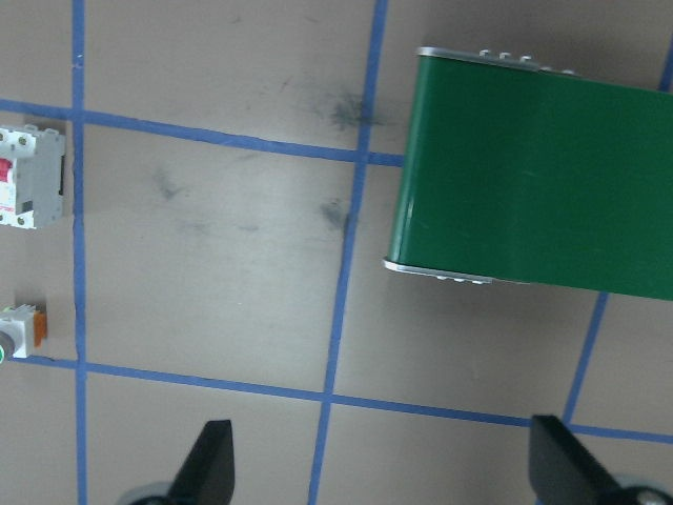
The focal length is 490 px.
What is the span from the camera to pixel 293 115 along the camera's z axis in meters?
0.410

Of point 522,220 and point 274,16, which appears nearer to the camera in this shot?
point 522,220

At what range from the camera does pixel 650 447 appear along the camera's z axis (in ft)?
1.627

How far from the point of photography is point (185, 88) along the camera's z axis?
40.5 cm

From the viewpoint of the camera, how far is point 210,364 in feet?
1.550

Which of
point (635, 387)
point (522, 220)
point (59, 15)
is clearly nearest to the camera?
point (522, 220)

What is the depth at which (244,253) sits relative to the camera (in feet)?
1.452

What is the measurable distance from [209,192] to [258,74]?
108 mm

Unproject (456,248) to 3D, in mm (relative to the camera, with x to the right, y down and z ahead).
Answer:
(87, -2, 366)

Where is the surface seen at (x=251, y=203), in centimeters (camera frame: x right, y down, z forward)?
(-7.9, -4.3, 43.0)

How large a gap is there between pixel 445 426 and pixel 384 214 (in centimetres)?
22.8

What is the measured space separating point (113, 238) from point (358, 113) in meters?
0.246

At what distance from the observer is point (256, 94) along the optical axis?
15.99 inches

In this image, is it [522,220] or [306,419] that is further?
[306,419]

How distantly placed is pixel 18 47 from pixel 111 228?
16.3cm

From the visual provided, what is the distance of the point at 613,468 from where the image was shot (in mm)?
503

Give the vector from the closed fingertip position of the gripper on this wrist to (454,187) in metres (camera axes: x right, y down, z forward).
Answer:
(0.071, -0.105, 0.194)

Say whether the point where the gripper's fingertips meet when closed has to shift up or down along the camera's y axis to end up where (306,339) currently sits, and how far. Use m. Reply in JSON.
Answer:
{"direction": "down", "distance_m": 0.025}

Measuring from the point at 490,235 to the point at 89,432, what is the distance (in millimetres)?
436

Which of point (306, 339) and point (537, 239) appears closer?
point (537, 239)

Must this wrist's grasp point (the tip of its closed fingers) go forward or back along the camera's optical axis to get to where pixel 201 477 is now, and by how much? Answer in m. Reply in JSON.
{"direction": "back", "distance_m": 0.046}

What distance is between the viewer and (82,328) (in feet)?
1.518

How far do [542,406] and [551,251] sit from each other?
0.649ft

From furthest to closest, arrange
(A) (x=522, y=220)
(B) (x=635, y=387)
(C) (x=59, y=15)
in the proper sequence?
(B) (x=635, y=387) → (C) (x=59, y=15) → (A) (x=522, y=220)

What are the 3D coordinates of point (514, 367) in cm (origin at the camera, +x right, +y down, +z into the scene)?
(16.9, 11.3, 47.2)

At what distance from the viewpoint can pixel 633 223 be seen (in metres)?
0.362

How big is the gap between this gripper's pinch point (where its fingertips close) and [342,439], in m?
0.359
